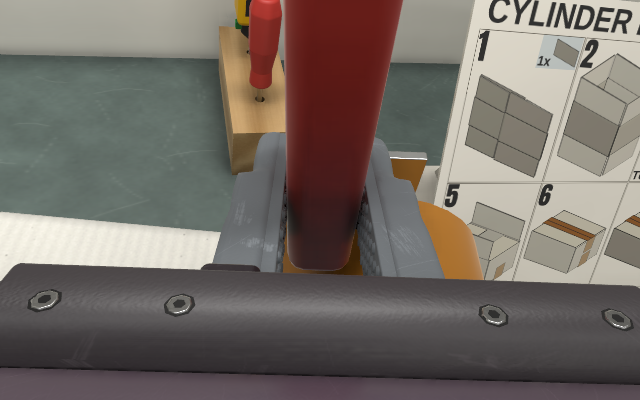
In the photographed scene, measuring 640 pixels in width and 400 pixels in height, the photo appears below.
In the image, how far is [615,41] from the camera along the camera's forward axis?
384 millimetres

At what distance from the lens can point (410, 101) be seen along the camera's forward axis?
26.20 inches

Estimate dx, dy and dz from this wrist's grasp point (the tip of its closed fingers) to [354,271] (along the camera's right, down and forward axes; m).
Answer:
(0.012, 0.042, 0.003)

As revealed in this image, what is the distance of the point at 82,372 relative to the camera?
0.198ft

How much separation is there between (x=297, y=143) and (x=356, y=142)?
0.045ft

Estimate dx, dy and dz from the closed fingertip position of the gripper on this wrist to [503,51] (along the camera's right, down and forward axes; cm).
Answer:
(15.0, -10.7, 20.2)

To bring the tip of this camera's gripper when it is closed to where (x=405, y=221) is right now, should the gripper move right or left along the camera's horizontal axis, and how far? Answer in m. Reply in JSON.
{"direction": "right", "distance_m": 0.021}

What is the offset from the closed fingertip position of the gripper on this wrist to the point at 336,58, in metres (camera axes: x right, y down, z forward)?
(0.003, -0.012, -0.078)

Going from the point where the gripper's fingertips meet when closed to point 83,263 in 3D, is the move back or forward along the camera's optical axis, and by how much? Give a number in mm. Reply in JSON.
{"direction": "forward", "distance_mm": 134}

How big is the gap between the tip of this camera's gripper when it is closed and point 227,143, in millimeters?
410

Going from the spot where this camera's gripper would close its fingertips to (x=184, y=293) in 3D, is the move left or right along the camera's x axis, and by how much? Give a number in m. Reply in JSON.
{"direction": "left", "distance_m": 0.023}

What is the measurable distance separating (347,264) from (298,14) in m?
0.108

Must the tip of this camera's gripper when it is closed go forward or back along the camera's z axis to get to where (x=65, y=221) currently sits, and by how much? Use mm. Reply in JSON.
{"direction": "forward", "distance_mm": 149}

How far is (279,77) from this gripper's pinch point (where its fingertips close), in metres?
0.399

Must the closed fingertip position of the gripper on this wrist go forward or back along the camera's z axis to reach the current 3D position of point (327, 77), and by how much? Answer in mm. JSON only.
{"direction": "back", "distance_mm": 74}

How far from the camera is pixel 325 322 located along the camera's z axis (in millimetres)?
69

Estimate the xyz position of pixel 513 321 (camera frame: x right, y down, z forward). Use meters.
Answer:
(0.031, 0.020, 0.072)

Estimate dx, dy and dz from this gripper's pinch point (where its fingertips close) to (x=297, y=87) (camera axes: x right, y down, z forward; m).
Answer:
(-0.005, -0.008, -0.071)

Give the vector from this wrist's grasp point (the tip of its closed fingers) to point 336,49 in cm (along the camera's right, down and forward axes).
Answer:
(0.3, -1.3, -8.0)

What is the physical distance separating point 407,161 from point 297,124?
0.267 ft
